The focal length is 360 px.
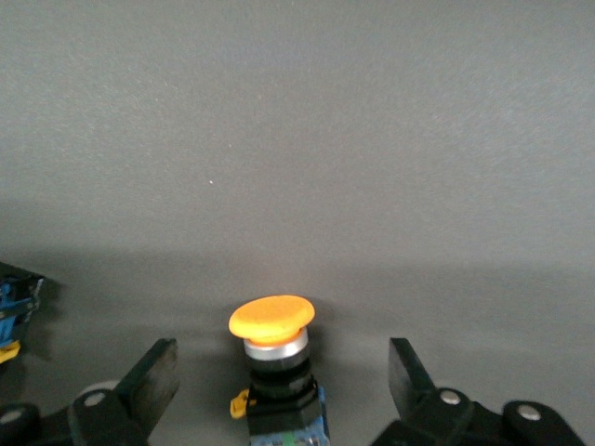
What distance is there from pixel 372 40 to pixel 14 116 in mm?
179

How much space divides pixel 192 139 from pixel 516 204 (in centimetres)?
16.5

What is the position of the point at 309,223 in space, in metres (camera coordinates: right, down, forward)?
(0.004, 0.000, 0.180)

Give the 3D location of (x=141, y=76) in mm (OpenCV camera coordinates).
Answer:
(-77, -72, 174)

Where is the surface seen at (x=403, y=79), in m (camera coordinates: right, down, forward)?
(0.050, -0.071, 0.174)

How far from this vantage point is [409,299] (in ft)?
0.604

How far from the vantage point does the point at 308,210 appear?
0.180m

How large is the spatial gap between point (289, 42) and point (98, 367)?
0.191 m

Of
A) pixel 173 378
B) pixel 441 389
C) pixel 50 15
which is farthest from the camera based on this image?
pixel 50 15

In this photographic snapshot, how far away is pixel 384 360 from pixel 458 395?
0.085 meters

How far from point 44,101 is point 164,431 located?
179 mm

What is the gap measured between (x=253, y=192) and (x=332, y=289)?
0.063 metres

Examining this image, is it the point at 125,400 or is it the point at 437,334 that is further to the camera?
the point at 437,334

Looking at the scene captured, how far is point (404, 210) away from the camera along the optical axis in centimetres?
18.0

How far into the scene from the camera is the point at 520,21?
0.565 feet

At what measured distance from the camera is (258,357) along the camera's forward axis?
0.158 meters

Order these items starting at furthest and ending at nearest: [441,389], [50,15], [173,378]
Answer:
[50,15], [173,378], [441,389]

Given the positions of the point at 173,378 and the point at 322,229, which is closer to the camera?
the point at 173,378

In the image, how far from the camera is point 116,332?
0.606 feet

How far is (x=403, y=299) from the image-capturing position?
0.604 ft

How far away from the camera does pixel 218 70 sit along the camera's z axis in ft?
0.570

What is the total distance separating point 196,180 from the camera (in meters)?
0.178

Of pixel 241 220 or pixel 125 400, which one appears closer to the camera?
pixel 125 400
